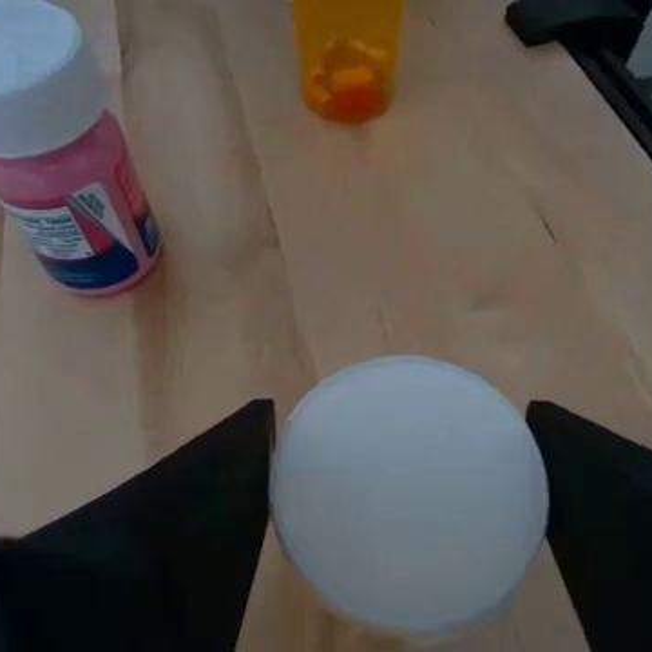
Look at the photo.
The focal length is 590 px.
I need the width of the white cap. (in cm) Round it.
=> 4
